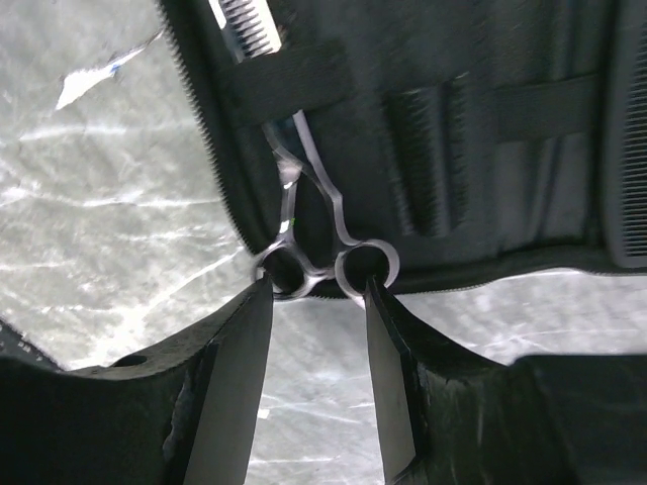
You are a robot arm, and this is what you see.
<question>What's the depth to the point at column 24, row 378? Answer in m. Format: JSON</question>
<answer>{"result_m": 0.036}</answer>
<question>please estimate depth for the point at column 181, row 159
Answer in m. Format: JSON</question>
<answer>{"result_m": 0.146}</answer>
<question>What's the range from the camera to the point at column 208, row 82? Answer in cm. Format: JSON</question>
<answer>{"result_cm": 12.6}</answer>
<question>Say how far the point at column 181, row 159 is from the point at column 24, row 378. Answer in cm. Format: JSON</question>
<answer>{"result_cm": 12.1}</answer>
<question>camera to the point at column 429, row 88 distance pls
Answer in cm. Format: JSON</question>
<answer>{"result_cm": 12.1}</answer>
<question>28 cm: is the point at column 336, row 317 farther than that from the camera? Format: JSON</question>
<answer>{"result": false}</answer>
